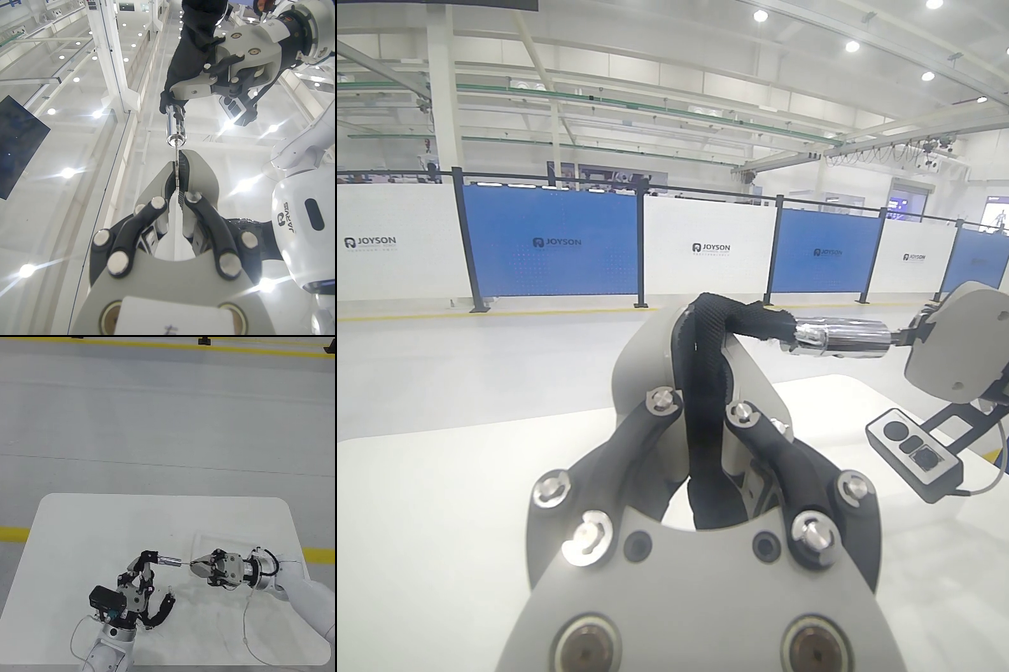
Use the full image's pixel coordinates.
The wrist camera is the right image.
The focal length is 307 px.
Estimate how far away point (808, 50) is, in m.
4.015
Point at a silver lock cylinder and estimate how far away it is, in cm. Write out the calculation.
Pixel: (846, 338)
Endpoints: (839, 357), (841, 318)
Size in pixels = √((841 − 839)² + (357 − 318)²) = 39 px
Actual size ≈ 1.8 cm
Distance from the camera = focal length × actual size ÷ size in pixels = 307 × 1.8 ÷ 39 = 14.2 cm
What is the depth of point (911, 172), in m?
5.577
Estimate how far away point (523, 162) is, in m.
4.774
